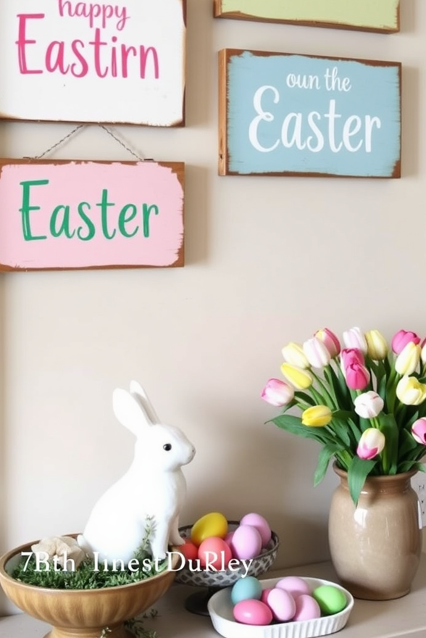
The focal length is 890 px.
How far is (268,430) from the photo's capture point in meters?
1.60

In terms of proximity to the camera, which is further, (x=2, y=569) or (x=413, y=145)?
(x=413, y=145)

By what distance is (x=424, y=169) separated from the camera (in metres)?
1.70

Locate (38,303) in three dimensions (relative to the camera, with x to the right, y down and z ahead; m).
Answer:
(-0.28, -0.02, 1.40)

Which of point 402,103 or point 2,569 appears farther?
point 402,103

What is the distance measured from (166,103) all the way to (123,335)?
1.26 ft

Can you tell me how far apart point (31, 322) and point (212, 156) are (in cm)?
41

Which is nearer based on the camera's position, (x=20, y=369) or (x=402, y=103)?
(x=20, y=369)

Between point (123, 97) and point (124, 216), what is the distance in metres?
0.19

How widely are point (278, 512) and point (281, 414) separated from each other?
20 centimetres

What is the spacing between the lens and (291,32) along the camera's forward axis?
5.12ft

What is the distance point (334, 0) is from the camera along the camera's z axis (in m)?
1.57

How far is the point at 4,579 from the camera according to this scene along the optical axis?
1233 millimetres

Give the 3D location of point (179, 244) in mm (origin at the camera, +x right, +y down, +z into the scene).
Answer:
(-55, -124, 1467)

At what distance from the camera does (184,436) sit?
1341 mm

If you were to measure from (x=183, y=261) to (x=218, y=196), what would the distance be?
5.4 inches

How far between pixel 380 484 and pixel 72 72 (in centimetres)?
82

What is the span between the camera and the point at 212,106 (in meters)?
1.51

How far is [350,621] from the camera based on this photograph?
4.56ft

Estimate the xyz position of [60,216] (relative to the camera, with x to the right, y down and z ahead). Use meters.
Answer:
(-0.24, -0.16, 1.38)

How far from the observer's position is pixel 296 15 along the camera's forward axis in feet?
5.04
